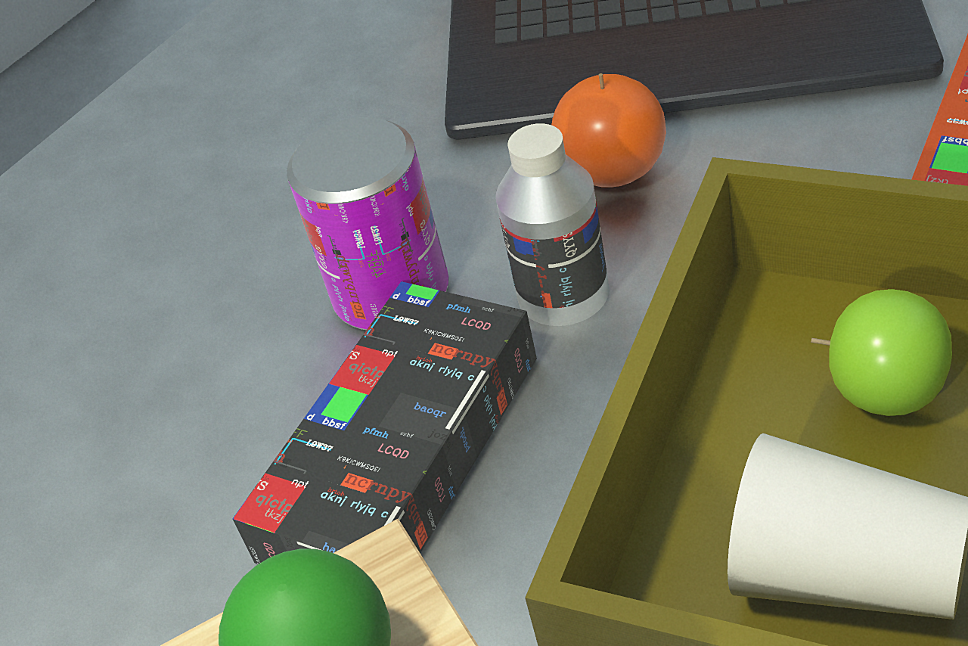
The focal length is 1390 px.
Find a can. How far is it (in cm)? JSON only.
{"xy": [366, 215], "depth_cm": 76.8}
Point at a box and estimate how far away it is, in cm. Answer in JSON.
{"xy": [392, 425], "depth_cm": 72.8}
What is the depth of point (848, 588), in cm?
60.8
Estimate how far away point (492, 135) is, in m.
0.95
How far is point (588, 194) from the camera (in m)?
0.77
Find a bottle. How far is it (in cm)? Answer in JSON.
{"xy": [551, 230], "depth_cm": 76.2}
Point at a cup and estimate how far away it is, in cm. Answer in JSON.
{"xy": [845, 535], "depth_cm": 60.3}
